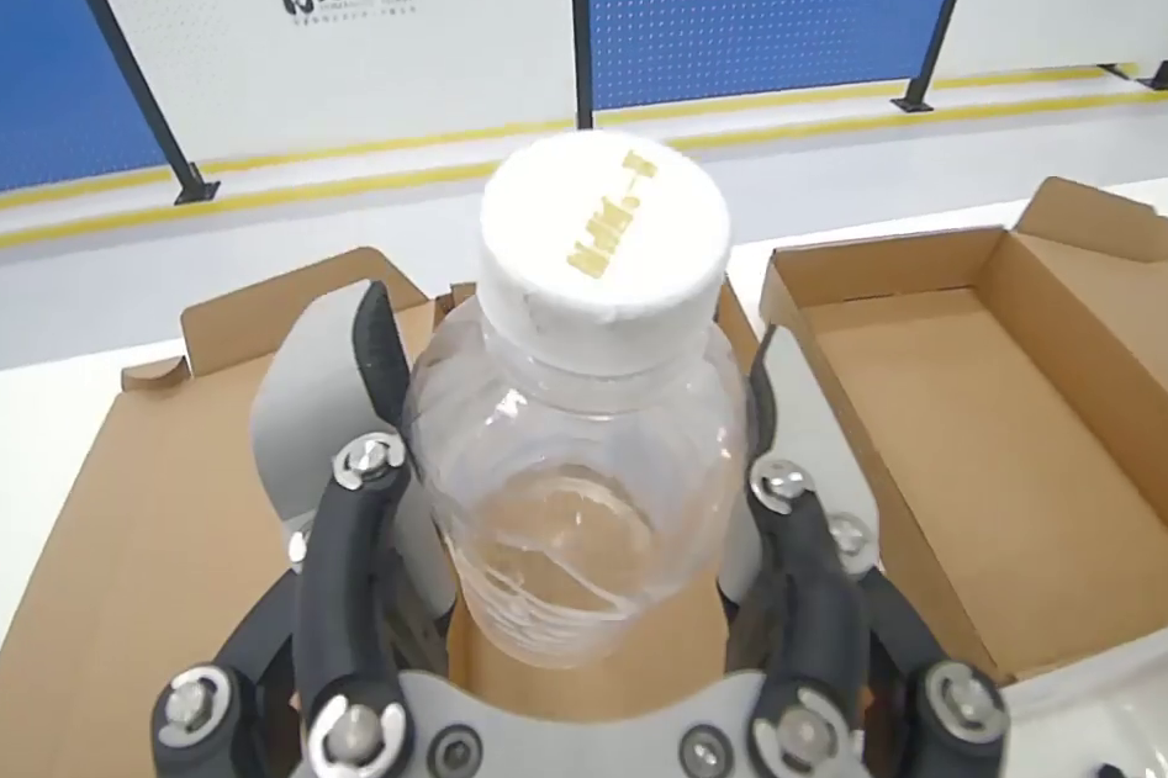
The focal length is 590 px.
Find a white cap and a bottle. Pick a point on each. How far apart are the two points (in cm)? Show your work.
White cap: at (601, 232), depth ≈ 7.9 cm
Bottle: at (574, 422), depth ≈ 9.3 cm
Difference across the image ≈ 2.8 cm
Depth difference = 9.3 - 7.9 = 1.4 cm
Distance = sqrt(difference across the image^2 + depth difference^2) = sqrt(2.8^2 + 1.4^2) = 3.1 cm
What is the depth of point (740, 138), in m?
2.384
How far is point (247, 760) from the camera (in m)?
0.066
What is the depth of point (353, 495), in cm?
8.7
